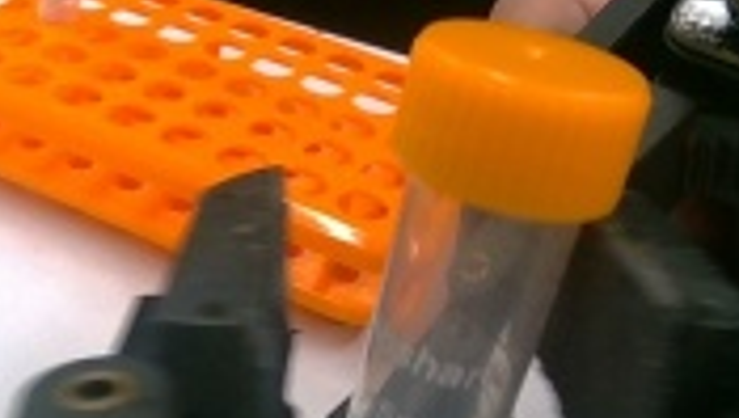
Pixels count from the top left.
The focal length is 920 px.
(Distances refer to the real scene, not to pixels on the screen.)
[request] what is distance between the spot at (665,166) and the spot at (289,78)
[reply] 22.9 centimetres
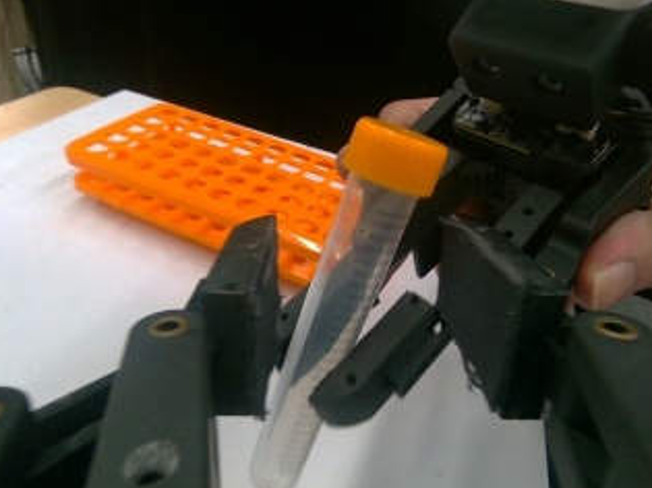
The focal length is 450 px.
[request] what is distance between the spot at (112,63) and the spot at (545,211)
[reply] 144.4 centimetres
